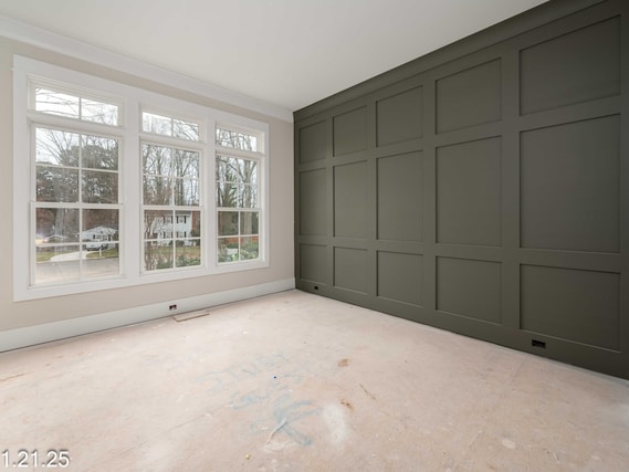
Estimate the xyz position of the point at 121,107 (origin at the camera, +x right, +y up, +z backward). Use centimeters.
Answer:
(-225, 149, -335)

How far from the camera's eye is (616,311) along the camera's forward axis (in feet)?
8.08

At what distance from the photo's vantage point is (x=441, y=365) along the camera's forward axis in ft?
8.46

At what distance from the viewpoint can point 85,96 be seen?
3.10 meters

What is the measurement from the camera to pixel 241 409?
1.91m

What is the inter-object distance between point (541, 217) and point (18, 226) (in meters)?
4.82

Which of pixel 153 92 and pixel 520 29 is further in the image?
pixel 153 92

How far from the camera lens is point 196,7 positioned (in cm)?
254

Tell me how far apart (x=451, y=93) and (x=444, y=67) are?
0.30m

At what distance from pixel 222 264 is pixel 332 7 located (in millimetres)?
3286

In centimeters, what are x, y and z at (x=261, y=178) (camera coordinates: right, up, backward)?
(-88, 93, -479)

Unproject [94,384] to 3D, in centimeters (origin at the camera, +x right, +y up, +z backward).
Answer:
(-166, -111, -215)

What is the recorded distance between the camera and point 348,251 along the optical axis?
439 cm

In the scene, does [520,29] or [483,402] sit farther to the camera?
[520,29]

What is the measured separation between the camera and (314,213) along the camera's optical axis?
16.0 ft

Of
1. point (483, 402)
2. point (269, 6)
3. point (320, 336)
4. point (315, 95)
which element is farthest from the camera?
point (315, 95)

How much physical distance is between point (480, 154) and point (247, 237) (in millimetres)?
3261

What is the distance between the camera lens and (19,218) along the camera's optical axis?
8.81 feet

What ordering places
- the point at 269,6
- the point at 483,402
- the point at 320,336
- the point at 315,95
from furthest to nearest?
the point at 315,95 > the point at 320,336 > the point at 269,6 > the point at 483,402

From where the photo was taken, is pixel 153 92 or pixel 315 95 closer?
pixel 153 92

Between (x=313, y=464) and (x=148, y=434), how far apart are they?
0.95 m

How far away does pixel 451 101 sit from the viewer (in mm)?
3286

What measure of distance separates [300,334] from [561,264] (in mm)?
2478
